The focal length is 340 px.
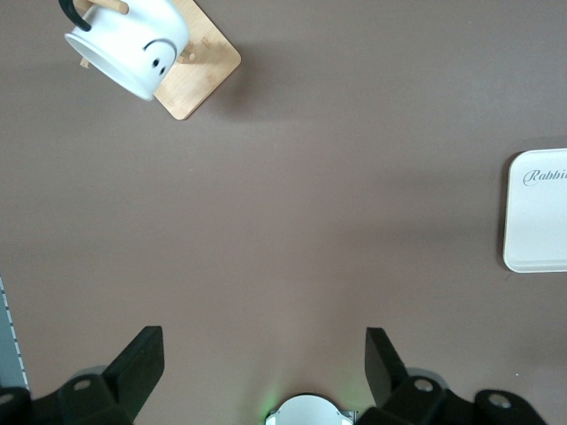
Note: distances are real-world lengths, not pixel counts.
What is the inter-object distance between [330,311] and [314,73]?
0.447 m

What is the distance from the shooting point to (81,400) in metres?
0.098

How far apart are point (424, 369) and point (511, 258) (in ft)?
0.914

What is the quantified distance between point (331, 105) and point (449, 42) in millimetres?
214

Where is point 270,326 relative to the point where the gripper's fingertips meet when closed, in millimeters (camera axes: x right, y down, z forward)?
(-22, 163, 539)

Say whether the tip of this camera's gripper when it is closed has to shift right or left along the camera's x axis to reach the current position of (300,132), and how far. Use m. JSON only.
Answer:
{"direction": "right", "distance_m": 0.036}

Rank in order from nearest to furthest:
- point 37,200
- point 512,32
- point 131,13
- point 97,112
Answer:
point 131,13, point 512,32, point 97,112, point 37,200

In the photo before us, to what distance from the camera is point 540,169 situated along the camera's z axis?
0.583 meters

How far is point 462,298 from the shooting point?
2.143 ft

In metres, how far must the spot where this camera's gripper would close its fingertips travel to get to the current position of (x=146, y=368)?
0.054

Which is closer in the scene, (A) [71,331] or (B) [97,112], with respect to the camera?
(B) [97,112]

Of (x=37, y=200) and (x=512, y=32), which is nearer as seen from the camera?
(x=512, y=32)

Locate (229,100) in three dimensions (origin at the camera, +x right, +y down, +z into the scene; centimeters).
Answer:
(-10.1, -20.7, 61.3)

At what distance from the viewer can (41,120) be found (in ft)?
2.142

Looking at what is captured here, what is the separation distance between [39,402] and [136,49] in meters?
0.317

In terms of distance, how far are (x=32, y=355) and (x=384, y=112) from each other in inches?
36.09

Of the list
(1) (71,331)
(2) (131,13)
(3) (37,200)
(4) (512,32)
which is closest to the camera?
(2) (131,13)

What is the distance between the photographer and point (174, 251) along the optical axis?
687 mm

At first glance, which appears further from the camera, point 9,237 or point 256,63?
point 9,237

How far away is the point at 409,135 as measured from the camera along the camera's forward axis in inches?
23.54

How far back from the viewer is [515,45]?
552 millimetres

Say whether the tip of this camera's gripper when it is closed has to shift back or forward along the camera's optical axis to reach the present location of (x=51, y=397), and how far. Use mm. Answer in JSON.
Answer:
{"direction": "back", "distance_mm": 59}

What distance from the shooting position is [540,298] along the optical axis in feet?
2.096

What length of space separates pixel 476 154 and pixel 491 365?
42.1 centimetres

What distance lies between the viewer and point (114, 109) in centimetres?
63.5

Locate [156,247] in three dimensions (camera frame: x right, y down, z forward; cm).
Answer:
(-26.1, 6.3, 68.8)

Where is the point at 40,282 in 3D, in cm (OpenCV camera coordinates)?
(-52.9, 14.3, 73.1)
